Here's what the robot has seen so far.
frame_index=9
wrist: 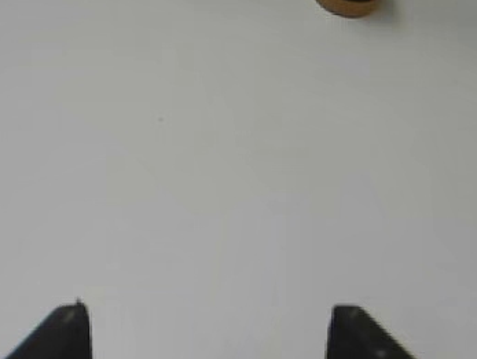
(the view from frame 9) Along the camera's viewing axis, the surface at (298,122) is 45.1 centimetres out.
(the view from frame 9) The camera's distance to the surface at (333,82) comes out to 47.7 centimetres.
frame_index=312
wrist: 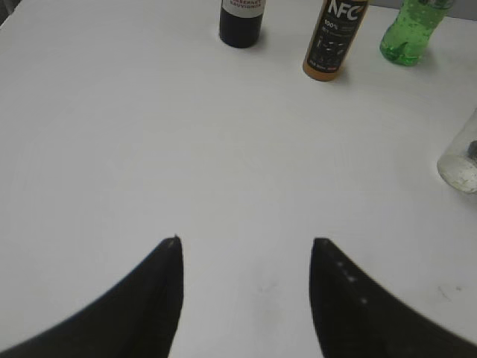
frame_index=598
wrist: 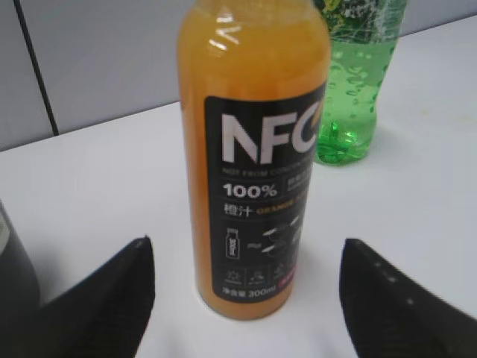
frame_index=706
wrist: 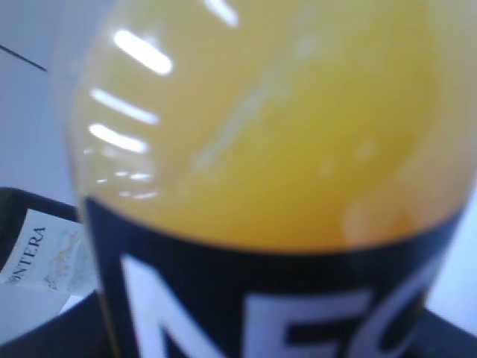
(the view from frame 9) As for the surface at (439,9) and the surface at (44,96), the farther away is the surface at (439,9).
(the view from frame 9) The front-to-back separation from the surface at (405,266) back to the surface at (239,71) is 7.9 centimetres.
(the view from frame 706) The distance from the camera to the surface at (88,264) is 24.4 centimetres.
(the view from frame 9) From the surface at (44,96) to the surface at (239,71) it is 13.5 centimetres.
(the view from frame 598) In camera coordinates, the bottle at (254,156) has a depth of 12.3 centimetres.
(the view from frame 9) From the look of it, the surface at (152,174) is 40.9 centimetres from the camera.
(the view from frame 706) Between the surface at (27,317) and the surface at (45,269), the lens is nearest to the surface at (45,269).
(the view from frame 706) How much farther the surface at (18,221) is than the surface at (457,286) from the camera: 4.9 centimetres.
